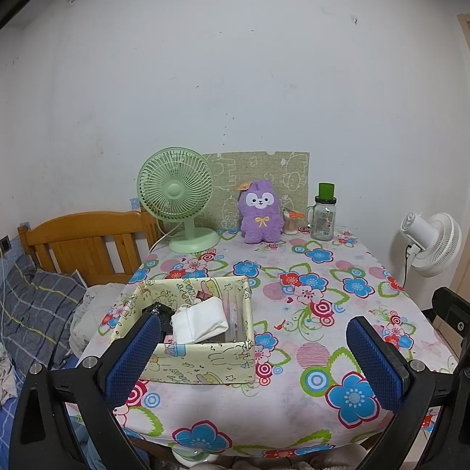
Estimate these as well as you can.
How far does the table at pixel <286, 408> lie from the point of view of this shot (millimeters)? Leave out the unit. 254
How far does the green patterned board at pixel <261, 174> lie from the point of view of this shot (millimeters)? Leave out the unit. 770
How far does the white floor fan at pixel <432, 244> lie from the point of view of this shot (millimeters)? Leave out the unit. 688
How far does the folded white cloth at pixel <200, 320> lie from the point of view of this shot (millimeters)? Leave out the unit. 311
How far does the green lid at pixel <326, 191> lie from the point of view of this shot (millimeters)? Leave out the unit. 664
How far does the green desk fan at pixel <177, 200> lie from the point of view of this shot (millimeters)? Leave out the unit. 568
